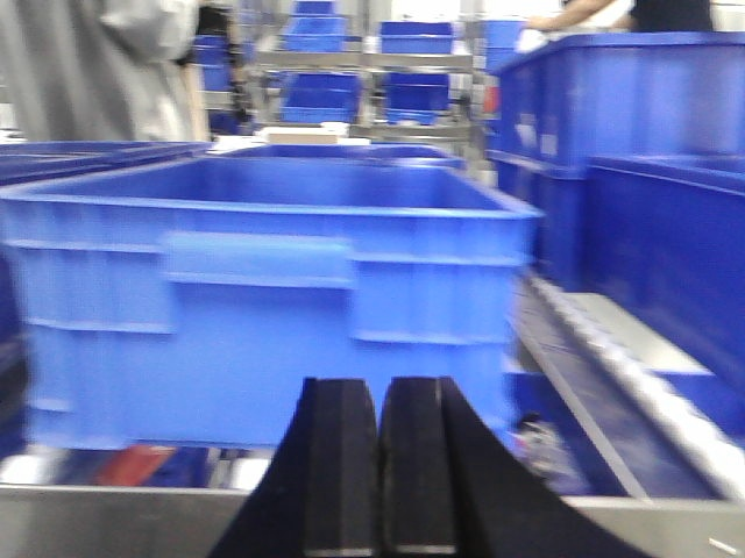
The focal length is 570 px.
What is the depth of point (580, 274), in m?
0.769
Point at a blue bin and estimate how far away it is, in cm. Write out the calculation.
Position in the image: (190, 287)
Edges: (23, 303), (512, 299)
Span in the image = √((512 − 23)² + (303 − 299)²) = 489 px
True span ≈ 29.8 cm
Depth = focal length × true span ÷ span in the image = 570 × 29.8 ÷ 489 = 34.7 cm
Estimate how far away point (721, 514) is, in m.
0.323
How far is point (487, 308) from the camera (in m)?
0.350
